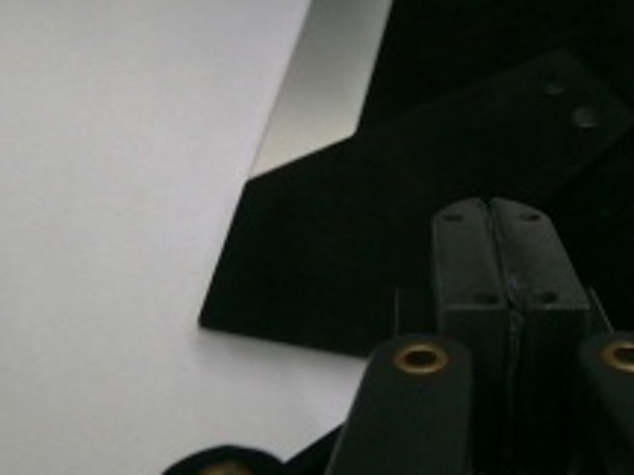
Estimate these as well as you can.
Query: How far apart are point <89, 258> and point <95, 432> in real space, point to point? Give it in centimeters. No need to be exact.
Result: 5 centimeters.
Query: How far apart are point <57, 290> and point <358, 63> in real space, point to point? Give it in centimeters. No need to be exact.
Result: 12 centimeters.
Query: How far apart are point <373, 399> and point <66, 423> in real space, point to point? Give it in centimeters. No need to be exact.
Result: 15 centimeters.
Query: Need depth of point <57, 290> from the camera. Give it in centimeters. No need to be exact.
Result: 20 centimeters.
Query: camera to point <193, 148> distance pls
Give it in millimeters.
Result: 219 millimeters.
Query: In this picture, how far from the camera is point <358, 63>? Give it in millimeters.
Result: 227 millimeters.
